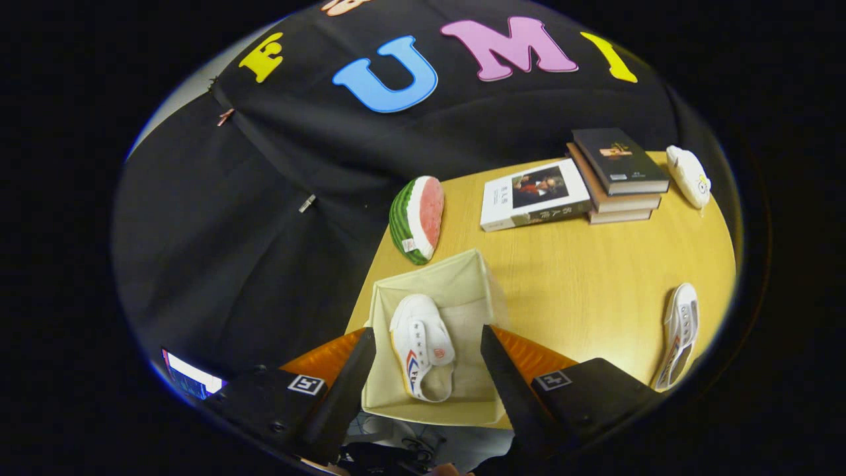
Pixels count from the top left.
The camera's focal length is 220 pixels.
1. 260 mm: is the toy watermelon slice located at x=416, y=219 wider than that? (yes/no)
No
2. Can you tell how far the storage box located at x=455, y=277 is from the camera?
34.0 cm
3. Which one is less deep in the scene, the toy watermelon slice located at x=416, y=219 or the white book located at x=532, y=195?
The white book
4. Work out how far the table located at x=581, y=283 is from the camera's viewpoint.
33.8 cm
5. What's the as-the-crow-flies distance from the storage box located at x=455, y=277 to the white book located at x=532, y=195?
30.6 cm
